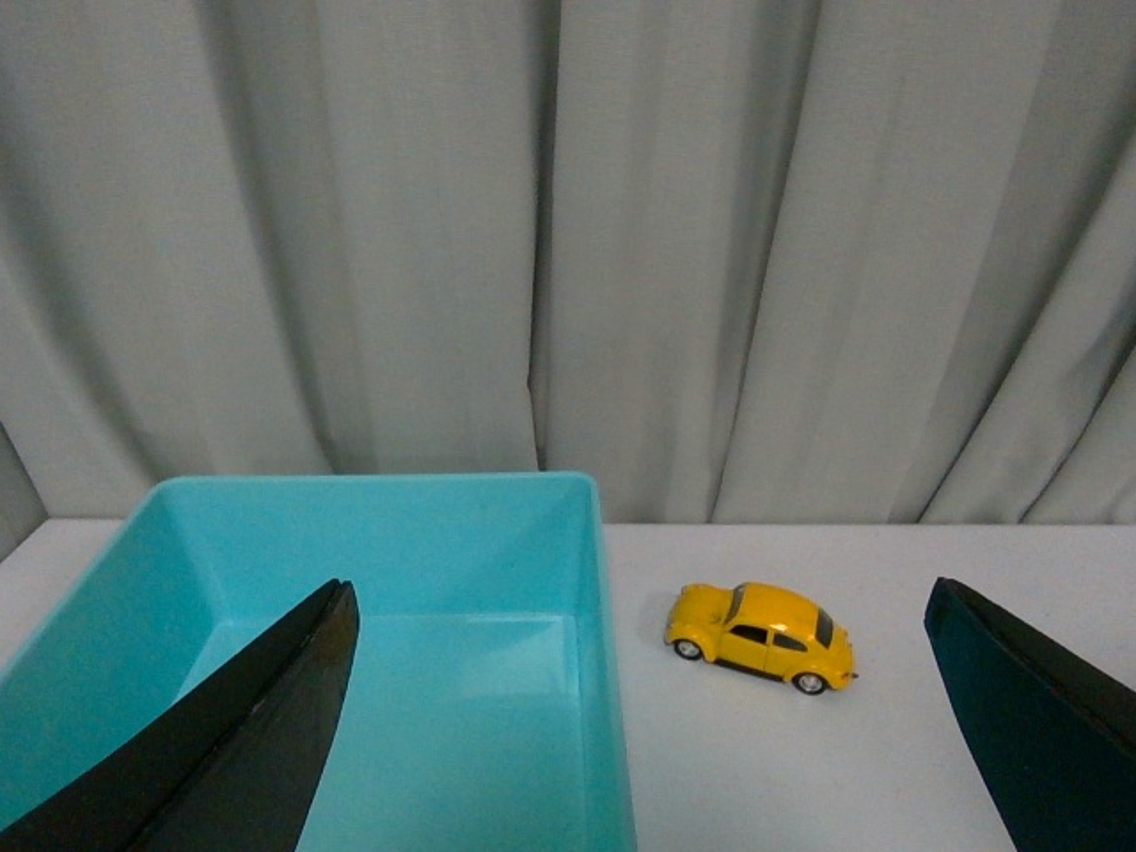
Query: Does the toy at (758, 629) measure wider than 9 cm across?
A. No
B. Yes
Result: A
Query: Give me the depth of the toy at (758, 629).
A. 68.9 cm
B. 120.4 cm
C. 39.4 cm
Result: C
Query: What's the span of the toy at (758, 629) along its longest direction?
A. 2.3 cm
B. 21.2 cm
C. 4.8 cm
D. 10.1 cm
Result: D
